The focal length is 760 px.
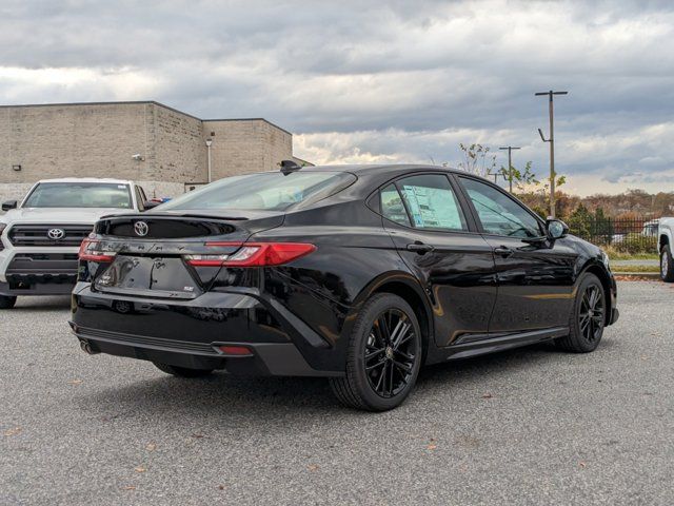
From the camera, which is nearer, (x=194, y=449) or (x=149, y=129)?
(x=194, y=449)

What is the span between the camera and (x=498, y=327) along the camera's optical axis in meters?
5.71

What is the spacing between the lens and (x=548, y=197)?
1809 inches

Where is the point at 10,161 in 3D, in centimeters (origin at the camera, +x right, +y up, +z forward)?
(-1992, 555, 4650)

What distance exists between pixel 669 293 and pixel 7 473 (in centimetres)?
1140

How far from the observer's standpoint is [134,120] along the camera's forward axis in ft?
148

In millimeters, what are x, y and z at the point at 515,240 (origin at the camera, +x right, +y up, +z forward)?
(1410, 96, 6031)

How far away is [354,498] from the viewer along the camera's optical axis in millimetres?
3322

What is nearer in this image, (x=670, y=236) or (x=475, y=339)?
(x=475, y=339)

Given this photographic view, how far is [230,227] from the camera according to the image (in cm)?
426

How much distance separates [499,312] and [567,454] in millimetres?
1880

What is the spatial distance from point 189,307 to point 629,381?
3.38m

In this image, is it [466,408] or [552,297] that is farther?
[552,297]

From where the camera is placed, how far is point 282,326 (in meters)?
4.20

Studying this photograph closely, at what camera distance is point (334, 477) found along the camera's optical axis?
3.59 meters

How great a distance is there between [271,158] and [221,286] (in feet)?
172

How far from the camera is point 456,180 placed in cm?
578

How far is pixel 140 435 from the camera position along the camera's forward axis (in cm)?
427

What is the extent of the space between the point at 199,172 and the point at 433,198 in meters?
48.7

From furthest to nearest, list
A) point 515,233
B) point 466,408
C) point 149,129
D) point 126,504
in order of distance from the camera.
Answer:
point 149,129 → point 515,233 → point 466,408 → point 126,504

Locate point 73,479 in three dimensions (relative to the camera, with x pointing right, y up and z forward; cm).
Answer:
(-124, -106, 358)

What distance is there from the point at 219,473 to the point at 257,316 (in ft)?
2.88

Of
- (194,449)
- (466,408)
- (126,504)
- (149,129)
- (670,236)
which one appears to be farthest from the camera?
(149,129)
